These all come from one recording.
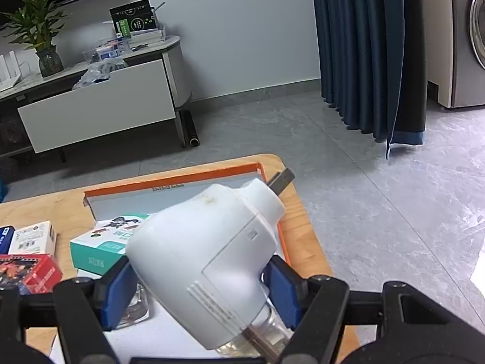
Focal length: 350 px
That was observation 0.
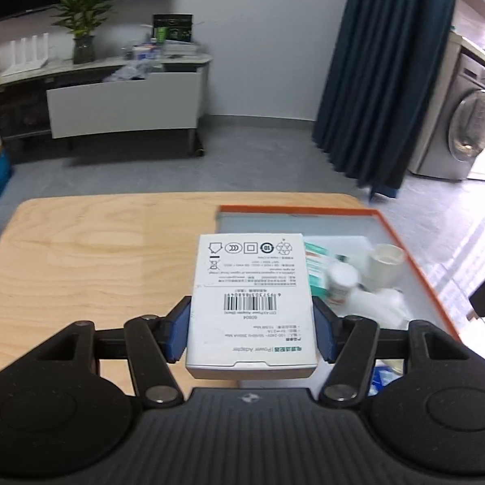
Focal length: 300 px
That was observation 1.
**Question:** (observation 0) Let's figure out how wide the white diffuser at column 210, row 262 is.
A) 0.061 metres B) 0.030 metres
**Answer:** A)

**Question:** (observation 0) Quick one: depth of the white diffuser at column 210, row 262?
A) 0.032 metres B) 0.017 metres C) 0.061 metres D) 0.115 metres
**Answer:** D)

